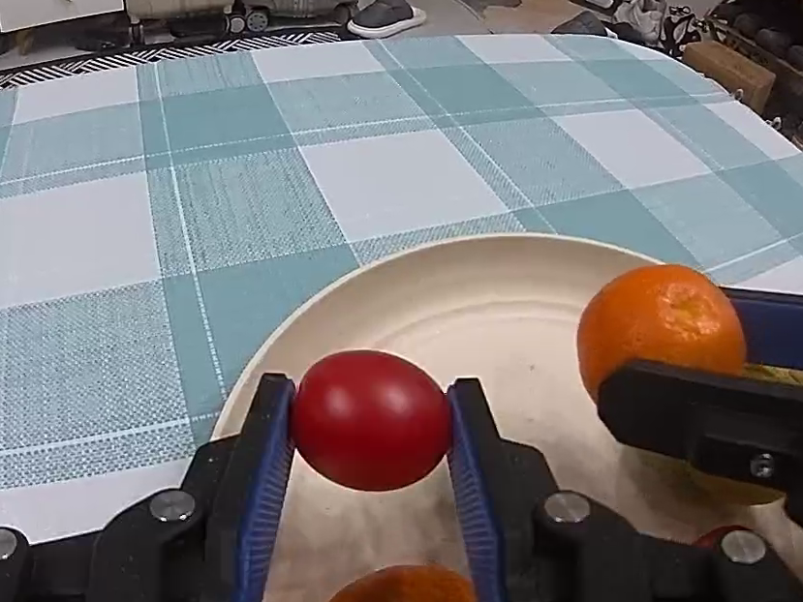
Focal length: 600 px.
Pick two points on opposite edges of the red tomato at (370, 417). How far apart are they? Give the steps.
True span ≈ 2.9 cm
Opposite edges: (370, 349), (370, 491)
Span in the image = 491 - 349 = 142 px
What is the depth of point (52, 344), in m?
0.204
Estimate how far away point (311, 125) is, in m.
0.335
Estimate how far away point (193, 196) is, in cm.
27.8
